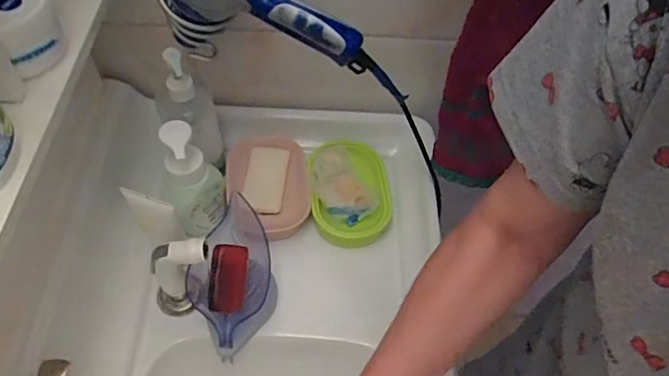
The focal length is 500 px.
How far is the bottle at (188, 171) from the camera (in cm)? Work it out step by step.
Endpoints: (161, 125), (217, 225)
True span ~ 13.7 cm
Span in the image = sqrt((217 - 161)**2 + (225 - 125)**2) = 115 px
Depth = focal length * true span / span in the image = 500 * 13.7 / 115 = 59.6 cm
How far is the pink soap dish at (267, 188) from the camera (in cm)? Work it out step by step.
Endpoints: (272, 136), (271, 240)
True span ~ 14.0 cm
Span in the image = sqrt((272 - 271)**2 + (240 - 136)**2) = 104 px
Depth = focal length * true span / span in the image = 500 * 14.0 / 104 = 67.3 cm
